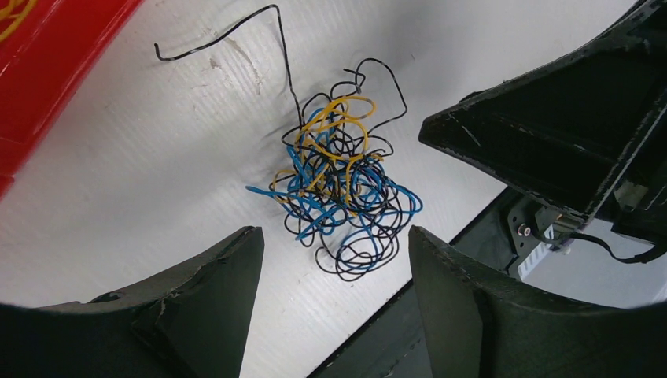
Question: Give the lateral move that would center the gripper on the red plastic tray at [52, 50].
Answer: left by 10.6 centimeters

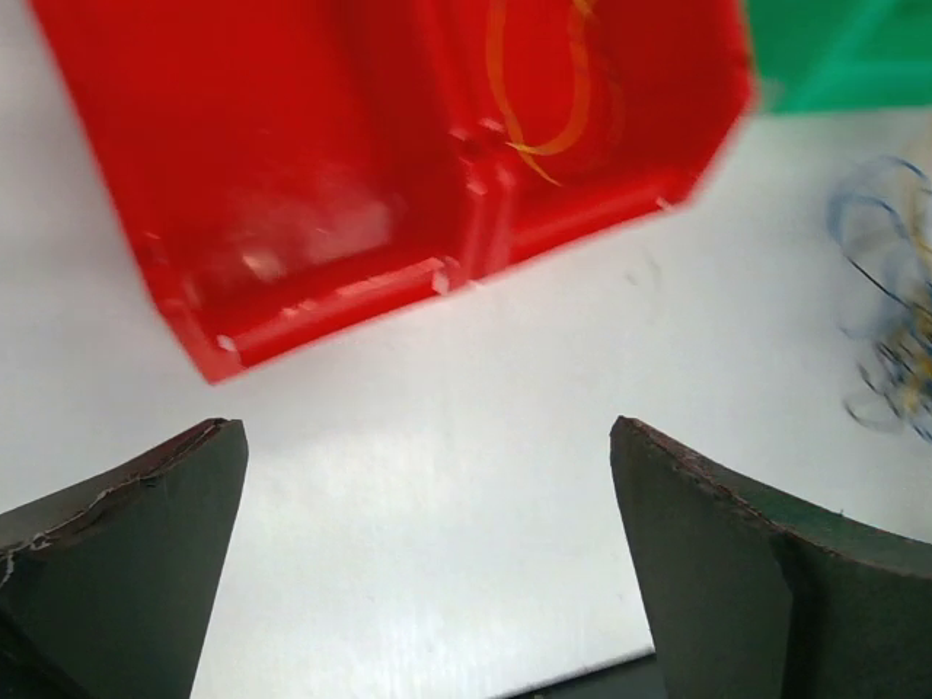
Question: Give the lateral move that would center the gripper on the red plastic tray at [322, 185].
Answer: left by 4.5 centimeters

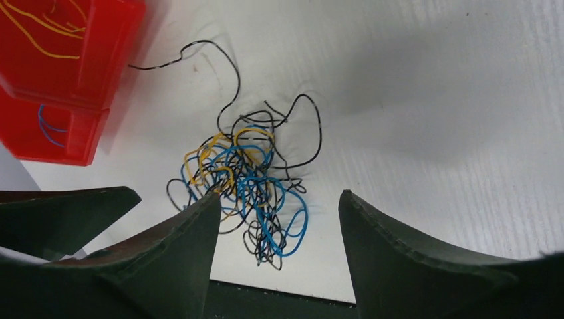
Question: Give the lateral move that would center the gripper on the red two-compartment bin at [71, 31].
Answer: left by 18.3 centimeters

